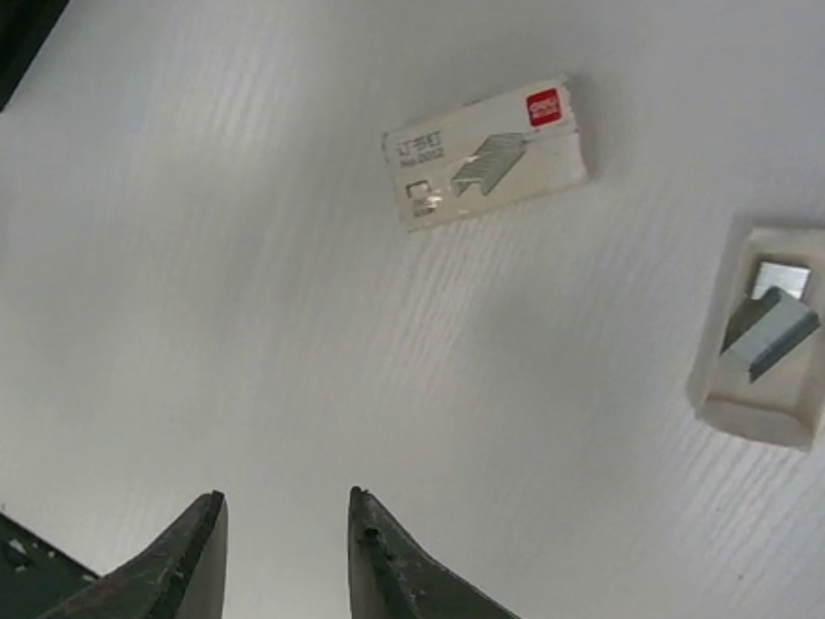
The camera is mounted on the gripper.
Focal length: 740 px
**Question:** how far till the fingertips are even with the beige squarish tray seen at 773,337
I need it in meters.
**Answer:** 0.060 meters

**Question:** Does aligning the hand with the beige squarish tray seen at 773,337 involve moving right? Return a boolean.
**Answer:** true

